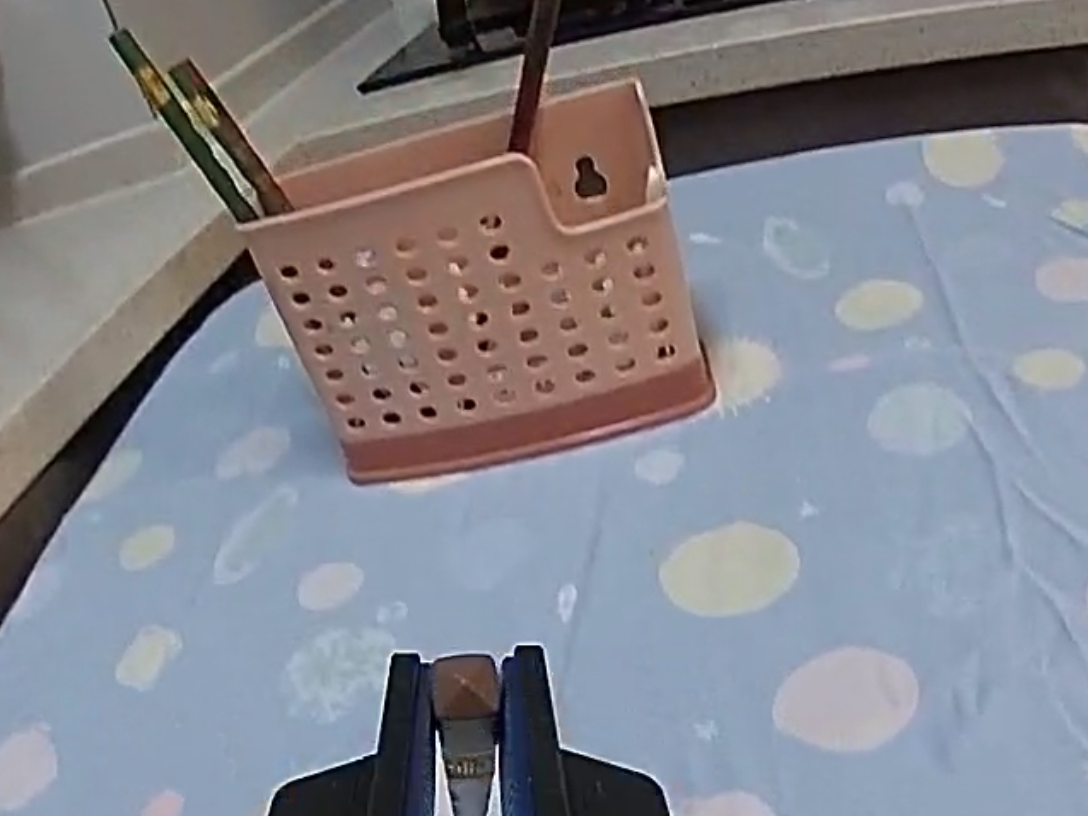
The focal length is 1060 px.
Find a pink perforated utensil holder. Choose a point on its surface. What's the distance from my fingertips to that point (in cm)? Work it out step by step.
Where the fingertips would meet: pixel (480, 718), depth ~ 12.9 cm
Pink perforated utensil holder: pixel (479, 308), depth ~ 46.0 cm
Forward = object depth - fingertip depth = 46.0 - 12.9 = 33.1 cm
Right of the fingertips ~ 0.2 cm
Down from the fingertips ~ -8.8 cm
Distance = sqrt(forward**2 + right**2 + down**2) = sqrt(33.1**2 + 0.2**2 + (-8.8)**2) = 34.3 cm
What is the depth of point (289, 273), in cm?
46.8
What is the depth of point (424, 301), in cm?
46.5
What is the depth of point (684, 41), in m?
0.792
